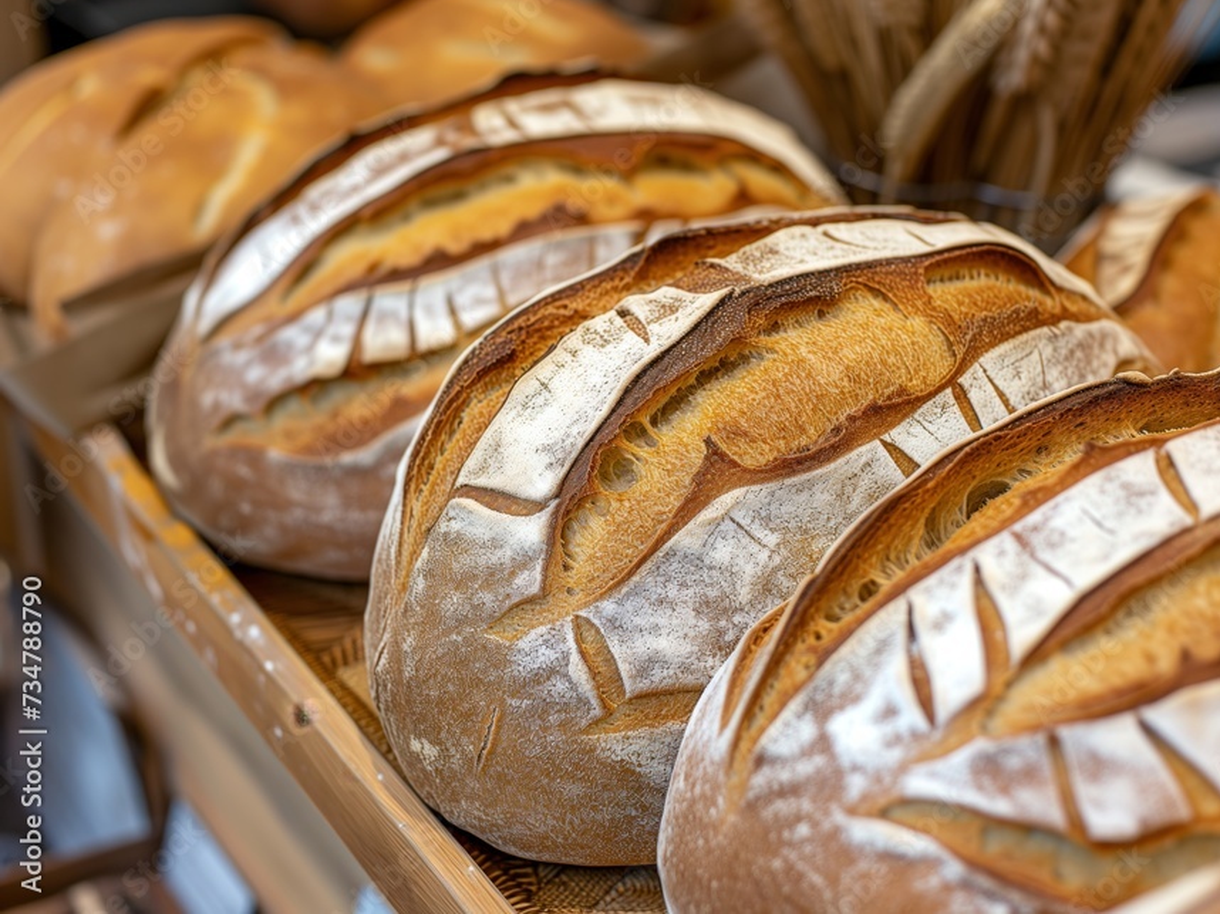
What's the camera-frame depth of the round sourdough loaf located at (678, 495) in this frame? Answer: 59.7 centimeters.
